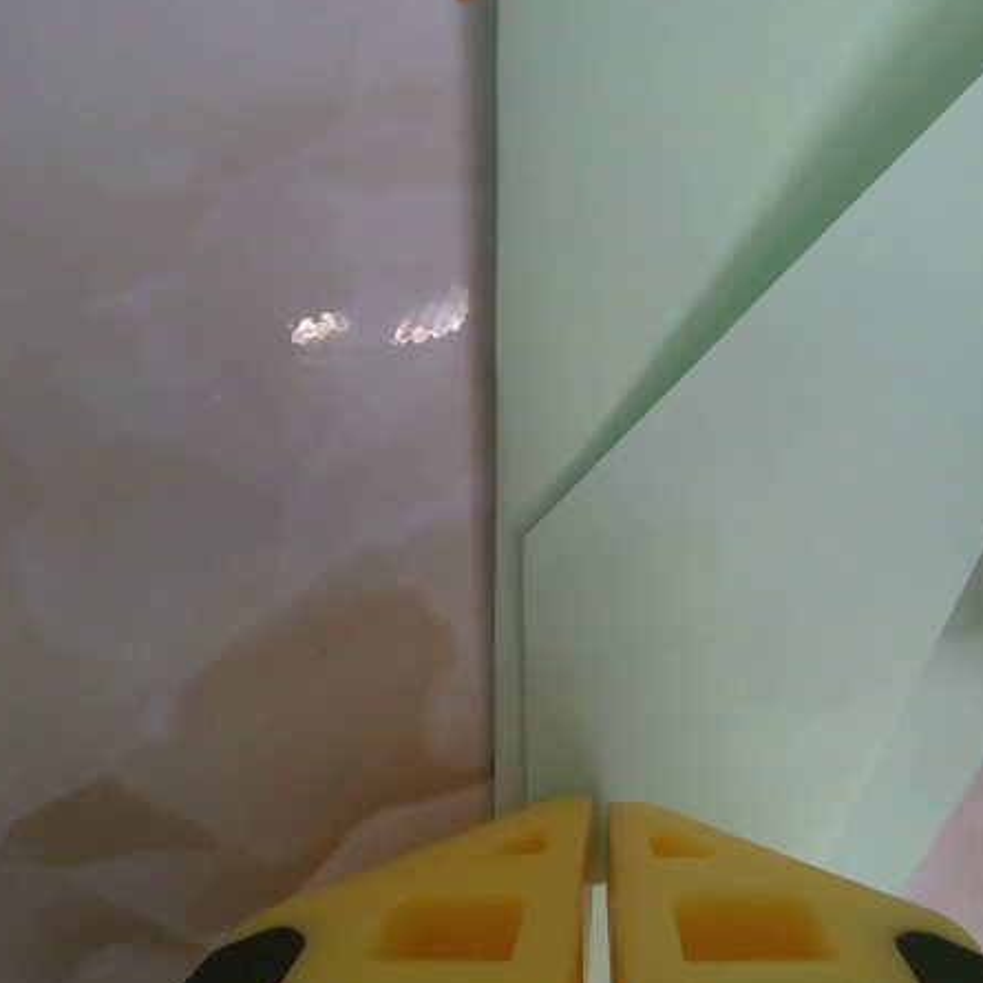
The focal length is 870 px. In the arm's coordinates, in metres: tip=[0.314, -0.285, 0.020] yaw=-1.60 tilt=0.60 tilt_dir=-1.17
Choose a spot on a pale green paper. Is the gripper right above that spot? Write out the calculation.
Pale green paper: pixel (745, 586)
Where the gripper would land: (573, 816)
Error right in the picture ≈ 0.023 m
Error up in the picture ≈ 0.024 m
Picture right, in the arm's axes = (cos(yaw), sin(yaw)) = (cos(-1.60), sin(-1.60)) = (-0.029, -1.000)
Picture up, in the arm's axes = (-sin(yaw), cos(yaw)) = (1.000, -0.029)
Move = error right × picture right + error up × picture up = 0.023 × (-0.029, -1.000) + 0.024 × (1.000, -0.029) = (0.023, -0.024) m
New position = tip + move = (0.314, -0.285) + (0.023, -0.024) = (0.337, -0.309) m
Distance to move = √(0.023² + (-0.024)²) = 0.033 m
Lined up (within 0.02 m)? 0.033 ≥ 0.02, so no
